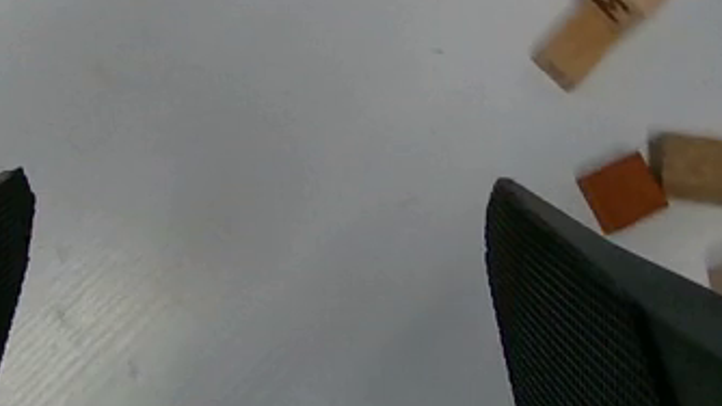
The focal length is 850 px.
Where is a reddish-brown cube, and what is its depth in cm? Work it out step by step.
Pixel: (623, 191)
Endpoints: (590, 208), (654, 176)
Size in pixels = √((654 − 590)² + (208 − 176)²) = 72 px
Real size ≈ 3.3 cm
Distance = focal length × real size / size in pixels = 850 × 3.3 / 72 = 39.0 cm
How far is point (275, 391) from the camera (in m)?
0.367
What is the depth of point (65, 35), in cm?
40.5
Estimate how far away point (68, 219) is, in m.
0.381
